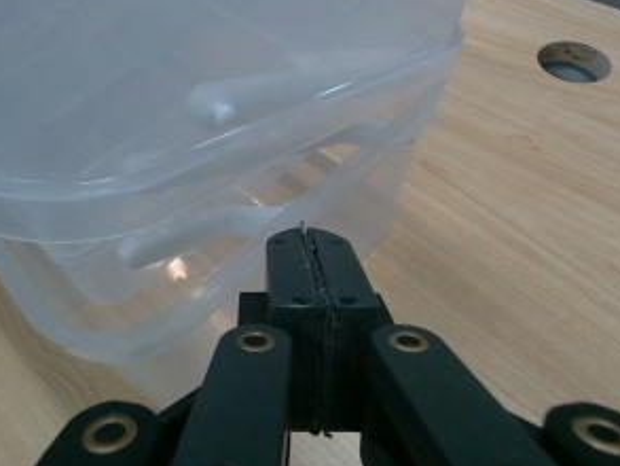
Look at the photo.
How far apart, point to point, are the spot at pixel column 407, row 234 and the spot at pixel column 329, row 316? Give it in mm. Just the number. 195
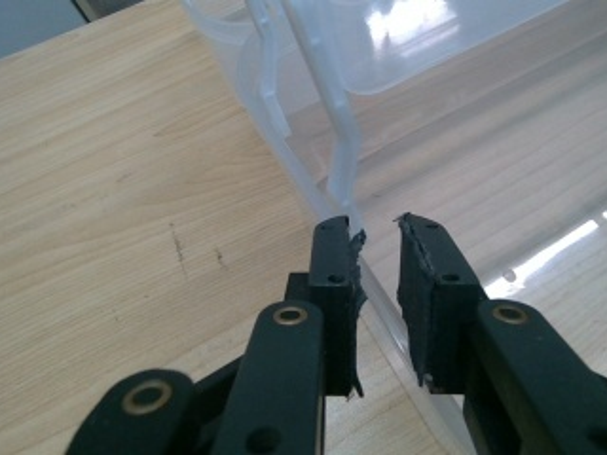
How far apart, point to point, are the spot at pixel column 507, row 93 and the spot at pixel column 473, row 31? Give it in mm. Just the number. 69
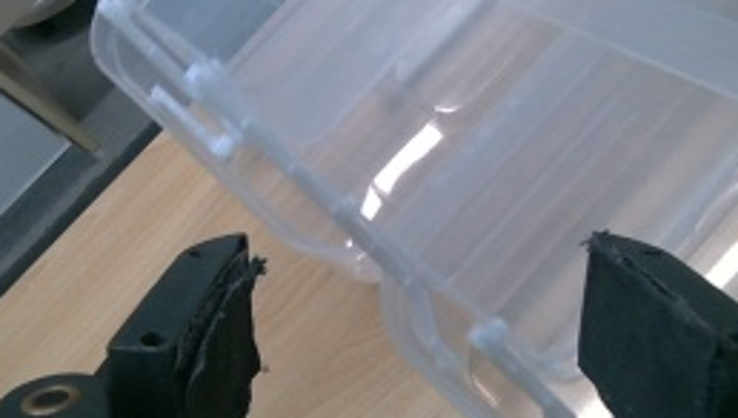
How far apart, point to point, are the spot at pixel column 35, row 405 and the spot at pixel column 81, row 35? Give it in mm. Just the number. 1832
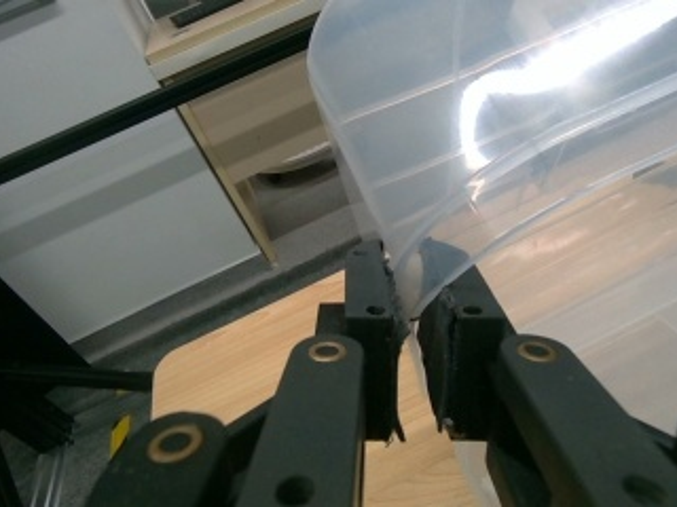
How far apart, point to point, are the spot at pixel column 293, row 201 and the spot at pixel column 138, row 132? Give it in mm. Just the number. 700
